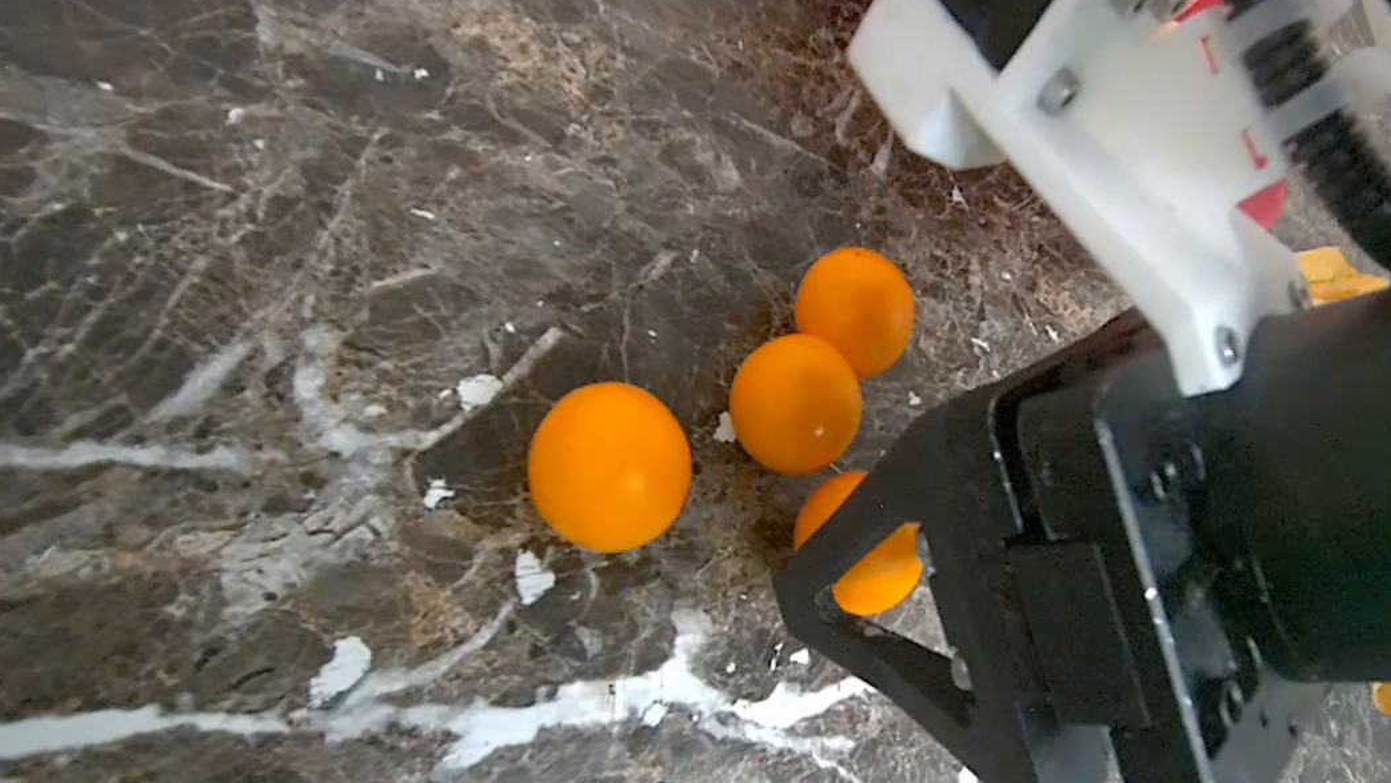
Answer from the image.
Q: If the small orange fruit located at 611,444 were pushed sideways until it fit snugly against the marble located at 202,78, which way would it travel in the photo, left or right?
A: left
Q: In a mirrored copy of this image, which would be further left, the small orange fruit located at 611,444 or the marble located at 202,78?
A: the small orange fruit
